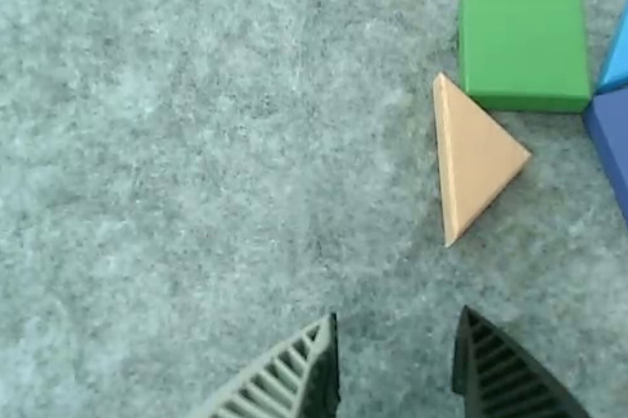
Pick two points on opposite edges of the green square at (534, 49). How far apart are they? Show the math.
Real span ≈ 3.5 cm
Edge pixels: (461, 47), (586, 51)
Span in pixels = √((586 − 461)² + (51 − 47)²) = 125 px
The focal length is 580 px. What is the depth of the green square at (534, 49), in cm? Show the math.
Distance = focal length × real span ÷ span in pixels = 580 × 3.5 ÷ 125 = 16.2 cm
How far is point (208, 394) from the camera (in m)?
0.141
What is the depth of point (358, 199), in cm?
15.7
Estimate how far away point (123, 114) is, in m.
0.156
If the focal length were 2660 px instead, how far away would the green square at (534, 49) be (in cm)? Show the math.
Distance = focal length × real span ÷ span in pixels = 2660 × 3.5 ÷ 125 = 74.5 cm
